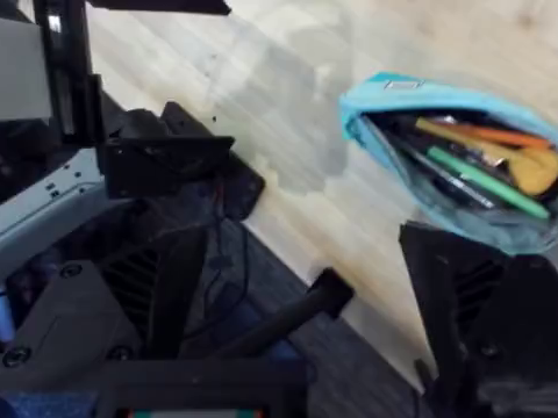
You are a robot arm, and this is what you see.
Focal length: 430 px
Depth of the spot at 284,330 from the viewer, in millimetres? 409 millimeters.
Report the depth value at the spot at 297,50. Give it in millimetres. 500 millimeters.
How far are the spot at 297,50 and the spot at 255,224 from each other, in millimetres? 225 millimeters.
